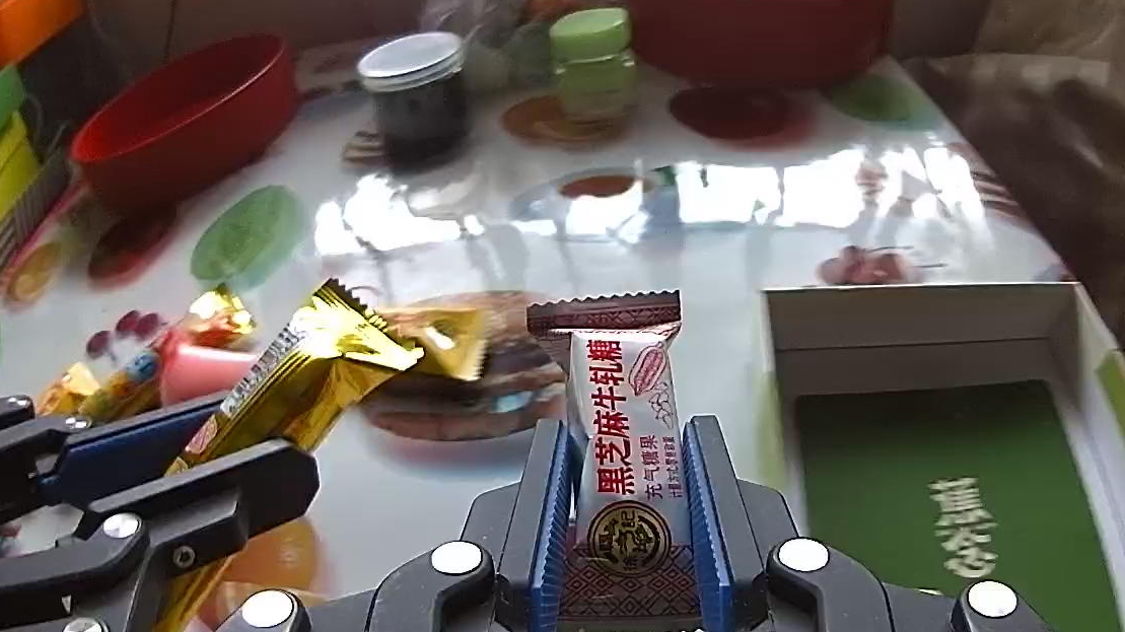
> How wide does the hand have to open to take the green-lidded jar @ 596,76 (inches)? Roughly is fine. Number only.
2
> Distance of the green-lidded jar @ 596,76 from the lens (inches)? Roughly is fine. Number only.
15
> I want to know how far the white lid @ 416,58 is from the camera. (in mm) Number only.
366
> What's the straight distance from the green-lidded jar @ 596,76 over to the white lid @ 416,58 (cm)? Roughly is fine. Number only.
12
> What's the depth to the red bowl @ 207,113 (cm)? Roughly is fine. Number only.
36
